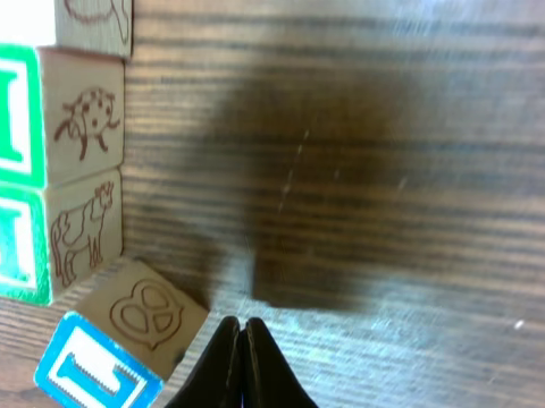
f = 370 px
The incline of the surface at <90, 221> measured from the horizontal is 89 degrees.
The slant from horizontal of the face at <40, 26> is 10 degrees.
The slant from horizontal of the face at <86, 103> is 90 degrees.
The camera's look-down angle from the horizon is 71 degrees.
